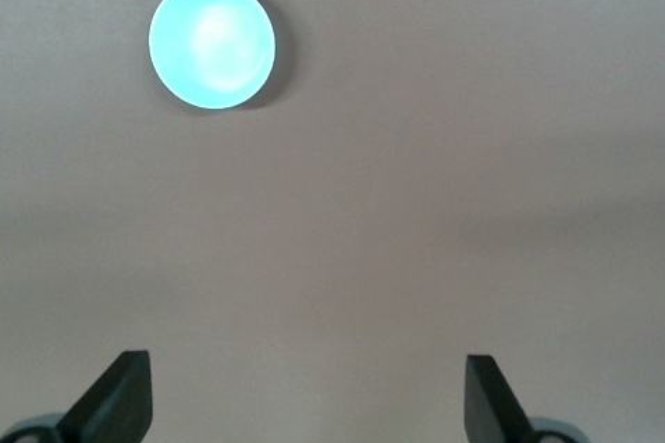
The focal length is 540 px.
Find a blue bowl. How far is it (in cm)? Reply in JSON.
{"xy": [213, 45], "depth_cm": 54.4}
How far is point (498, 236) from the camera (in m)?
0.594
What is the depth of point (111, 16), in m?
0.543
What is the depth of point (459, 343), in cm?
62.4
